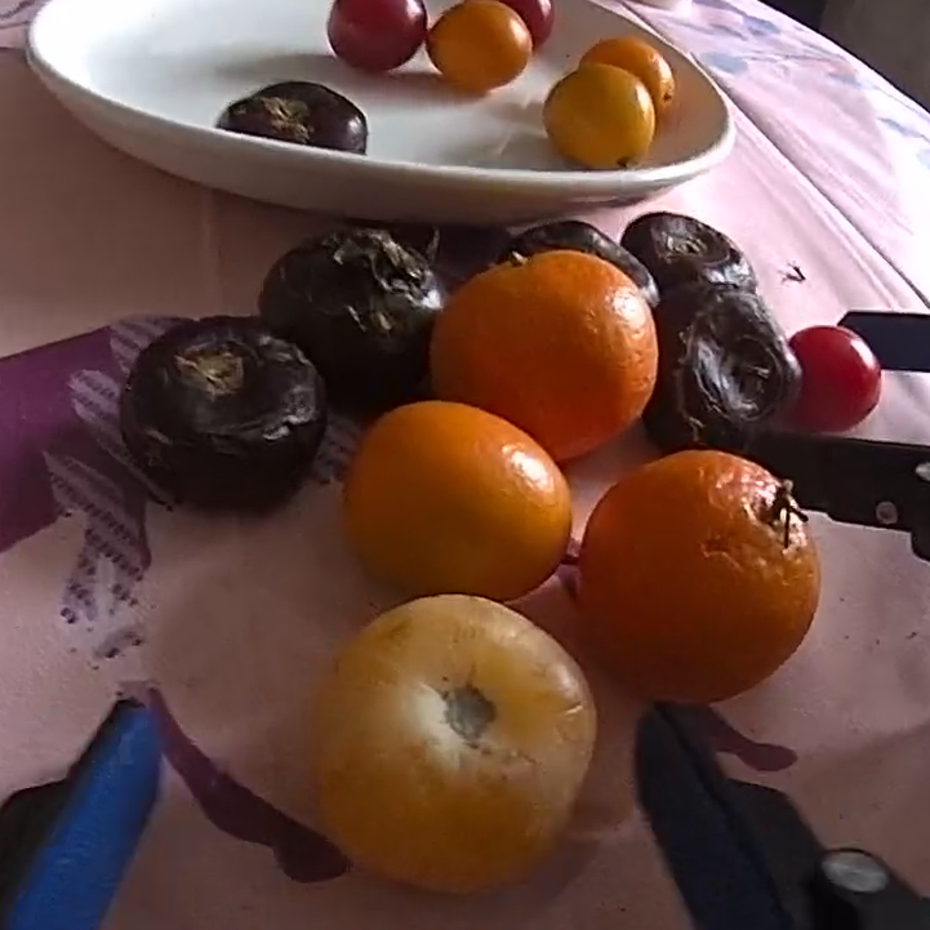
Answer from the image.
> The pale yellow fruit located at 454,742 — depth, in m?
0.100 m.
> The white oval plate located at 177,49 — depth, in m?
0.268 m.
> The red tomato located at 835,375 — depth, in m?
0.178 m.
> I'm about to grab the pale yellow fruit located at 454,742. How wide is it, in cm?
3.8 cm.
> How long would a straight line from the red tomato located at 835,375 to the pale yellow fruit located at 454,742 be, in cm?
14.5 cm.
